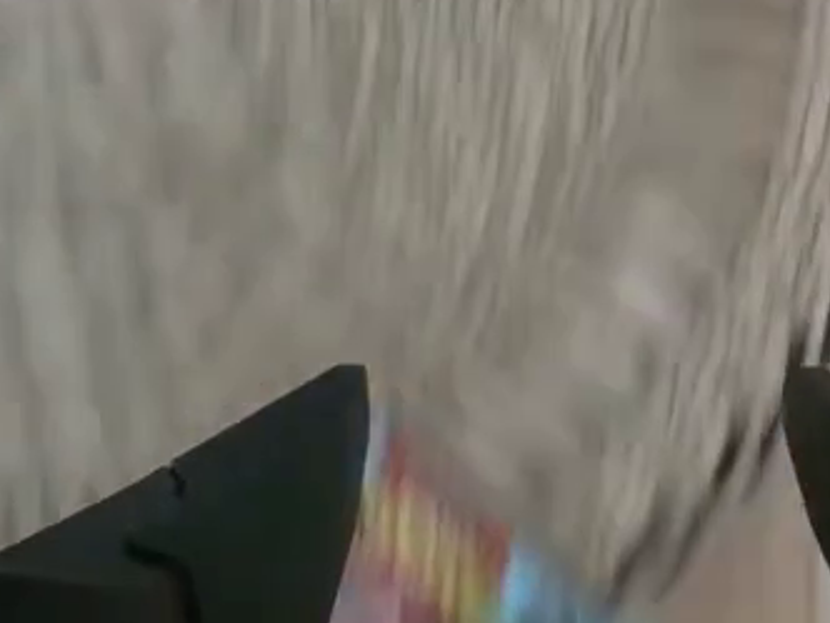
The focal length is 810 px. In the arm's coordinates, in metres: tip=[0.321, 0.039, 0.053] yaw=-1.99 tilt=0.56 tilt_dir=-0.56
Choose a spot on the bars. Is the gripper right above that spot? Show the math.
Bars: pixel (448, 604)
Spot straight below the gripper: (521, 402)
Error right in the picture: about -0.016 m
Error up in the picture: about -0.039 m
Picture right, in the arm's axes = (cos(yaw), sin(yaw)) = (cos(-1.99), sin(-1.99)) = (-0.407, -0.913)
Picture up, in the arm's axes = (-sin(yaw), cos(yaw)) = (0.913, -0.407)
Move = error right * picture right + error up * picture up = -0.016 * (-0.407, -0.913) + (-0.039) * (0.913, -0.407) = (-0.029, 0.030) m
New position = tip + move = (0.321, 0.039) + (-0.029, 0.030) = (0.292, 0.069) m
Distance to move = sqrt((-0.029)^2 + 0.030^2) = 0.042 m
Lined up (within 0.02 m)? 0.042 >= 0.02, so no
